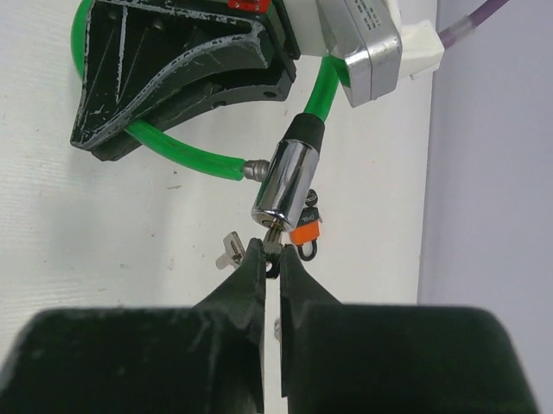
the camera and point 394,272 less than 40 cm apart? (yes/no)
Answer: no
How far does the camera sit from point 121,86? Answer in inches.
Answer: 6.9 in
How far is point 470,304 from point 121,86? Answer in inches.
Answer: 24.4 in
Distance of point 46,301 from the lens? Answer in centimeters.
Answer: 31.1 cm
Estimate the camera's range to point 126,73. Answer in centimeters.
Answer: 17.4 cm
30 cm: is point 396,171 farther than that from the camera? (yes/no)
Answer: yes
